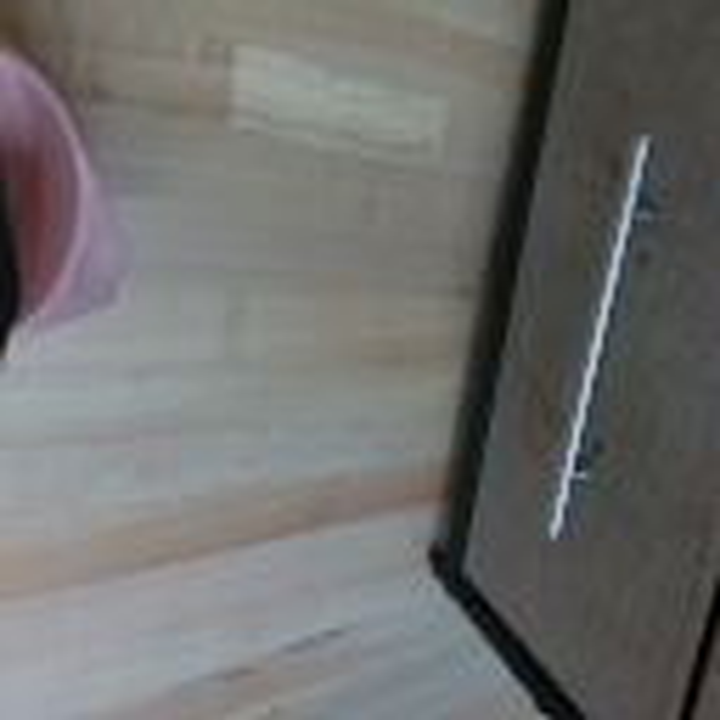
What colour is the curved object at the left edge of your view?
The curved object at the left edge is pink.
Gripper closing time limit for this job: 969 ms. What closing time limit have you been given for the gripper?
969 ms
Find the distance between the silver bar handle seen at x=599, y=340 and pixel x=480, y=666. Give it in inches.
13.8
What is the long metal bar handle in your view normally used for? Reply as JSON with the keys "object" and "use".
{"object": "bar handle", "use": "gripping to pull something open or push it shut"}
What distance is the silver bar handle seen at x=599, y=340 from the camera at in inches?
19.1
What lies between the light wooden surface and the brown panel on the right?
A black edge strip
